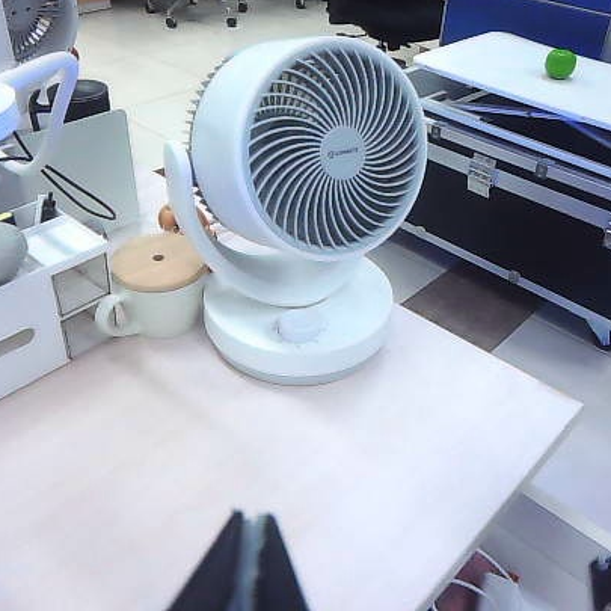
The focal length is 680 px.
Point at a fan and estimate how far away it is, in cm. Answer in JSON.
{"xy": [308, 151], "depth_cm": 58.0}
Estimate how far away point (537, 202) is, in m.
1.817
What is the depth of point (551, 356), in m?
1.836
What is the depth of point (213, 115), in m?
0.579
